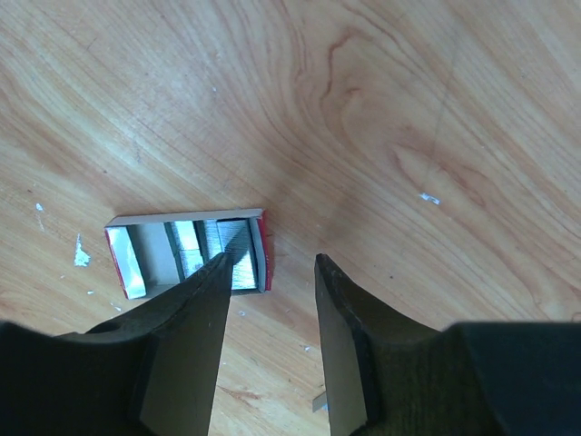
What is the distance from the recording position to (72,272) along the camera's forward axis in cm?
17.0

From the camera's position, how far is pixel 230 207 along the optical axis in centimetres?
15.2

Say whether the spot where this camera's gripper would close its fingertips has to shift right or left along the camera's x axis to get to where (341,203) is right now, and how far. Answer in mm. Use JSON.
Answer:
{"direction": "right", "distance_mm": 29}

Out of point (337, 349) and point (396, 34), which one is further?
point (396, 34)

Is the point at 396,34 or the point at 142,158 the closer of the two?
the point at 396,34

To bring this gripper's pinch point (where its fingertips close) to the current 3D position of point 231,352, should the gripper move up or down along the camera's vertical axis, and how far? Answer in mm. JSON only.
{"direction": "down", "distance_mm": 54}

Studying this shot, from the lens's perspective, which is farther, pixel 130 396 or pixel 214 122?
pixel 214 122

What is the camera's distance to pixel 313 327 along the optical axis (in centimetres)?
17.8

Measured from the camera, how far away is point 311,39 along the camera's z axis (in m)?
0.123

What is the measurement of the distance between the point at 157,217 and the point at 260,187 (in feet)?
0.154

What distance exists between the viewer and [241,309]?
17.5cm

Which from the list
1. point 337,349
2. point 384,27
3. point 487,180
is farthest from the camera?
point 487,180

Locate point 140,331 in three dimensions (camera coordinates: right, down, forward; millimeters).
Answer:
(-30, 23, 71)

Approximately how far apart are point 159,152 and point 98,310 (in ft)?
0.308

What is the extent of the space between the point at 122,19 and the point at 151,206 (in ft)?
0.235

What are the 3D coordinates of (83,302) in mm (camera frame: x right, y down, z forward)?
(-103, 44, 177)

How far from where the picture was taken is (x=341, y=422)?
8.3 centimetres

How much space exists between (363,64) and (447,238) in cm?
8.2

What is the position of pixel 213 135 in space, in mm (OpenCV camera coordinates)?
(-29, -31, 139)

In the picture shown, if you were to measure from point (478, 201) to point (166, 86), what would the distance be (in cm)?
13.3

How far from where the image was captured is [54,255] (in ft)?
0.544

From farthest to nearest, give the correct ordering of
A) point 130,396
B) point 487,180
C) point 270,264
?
point 270,264 > point 487,180 > point 130,396

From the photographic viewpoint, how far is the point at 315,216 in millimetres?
152

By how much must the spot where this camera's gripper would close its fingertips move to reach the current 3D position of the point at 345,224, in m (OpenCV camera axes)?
(0.031, -0.016, 0.004)

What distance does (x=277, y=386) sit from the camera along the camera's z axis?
0.648ft

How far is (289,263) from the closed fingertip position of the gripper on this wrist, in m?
0.016

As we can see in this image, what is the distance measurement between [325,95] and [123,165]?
8.7 cm
